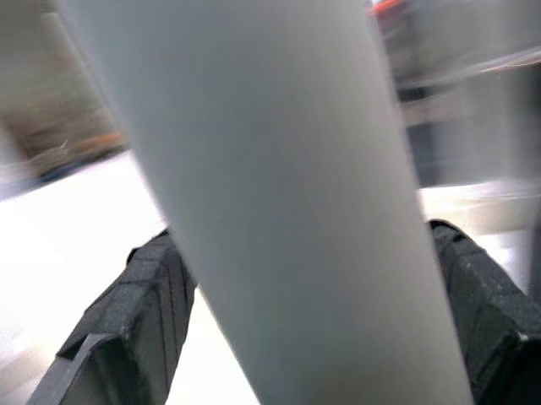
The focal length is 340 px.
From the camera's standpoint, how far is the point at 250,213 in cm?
5.3

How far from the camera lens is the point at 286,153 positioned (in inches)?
1.92

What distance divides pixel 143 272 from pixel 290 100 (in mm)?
47

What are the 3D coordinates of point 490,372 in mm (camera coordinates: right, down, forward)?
(40, 32, 61)

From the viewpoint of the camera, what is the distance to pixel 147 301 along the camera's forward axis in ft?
0.211

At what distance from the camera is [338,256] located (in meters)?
0.052

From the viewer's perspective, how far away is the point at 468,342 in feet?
0.221

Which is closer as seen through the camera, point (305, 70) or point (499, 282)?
point (305, 70)

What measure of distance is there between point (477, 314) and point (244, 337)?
0.046 meters

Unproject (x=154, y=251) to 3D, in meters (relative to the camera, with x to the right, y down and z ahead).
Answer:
(-0.027, 0.012, 0.076)

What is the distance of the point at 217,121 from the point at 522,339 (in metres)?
0.062

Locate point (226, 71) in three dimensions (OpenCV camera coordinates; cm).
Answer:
(-0.7, -1.9, 5.0)

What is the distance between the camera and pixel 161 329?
6.8 cm

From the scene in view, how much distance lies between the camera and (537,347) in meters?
0.055

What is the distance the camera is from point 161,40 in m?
0.049

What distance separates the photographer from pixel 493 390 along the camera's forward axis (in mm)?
61

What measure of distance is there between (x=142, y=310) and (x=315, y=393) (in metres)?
0.034

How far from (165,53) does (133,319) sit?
46 mm

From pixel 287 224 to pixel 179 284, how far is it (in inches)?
1.51
